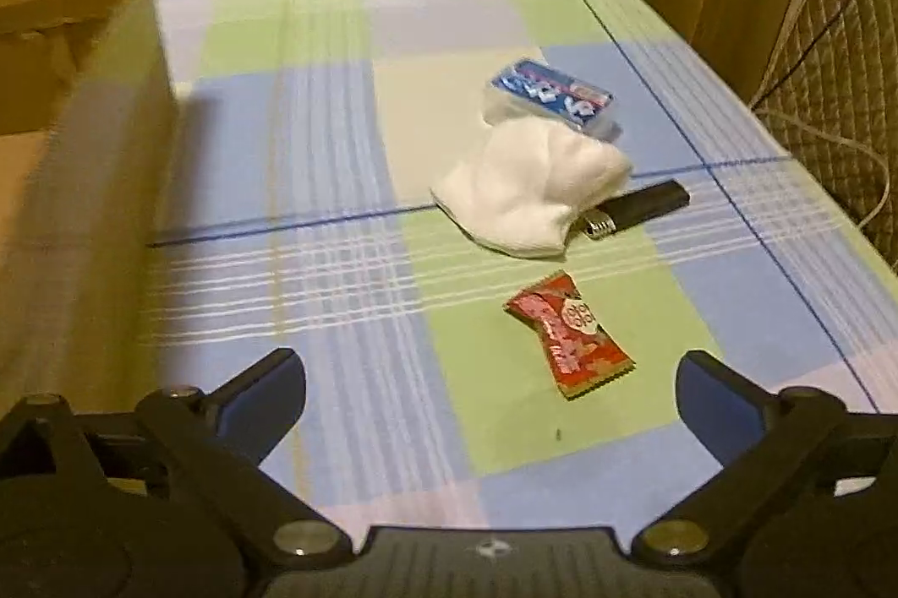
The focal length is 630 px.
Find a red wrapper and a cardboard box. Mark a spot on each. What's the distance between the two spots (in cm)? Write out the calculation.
Red wrapper: pixel (586, 359), depth: about 30.6 cm
Cardboard box: pixel (8, 115), depth: about 37.5 cm
Difference across the image: about 44.1 cm
Depth difference = 37.5 - 30.6 = 6.9 cm
Straight-line distance = sqrt(difference across the image^2 + depth difference^2) = sqrt(44.1^2 + 6.9^2) = 44.6 cm
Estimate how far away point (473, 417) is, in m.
0.285
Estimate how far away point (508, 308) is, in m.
0.329
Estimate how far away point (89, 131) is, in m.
0.243
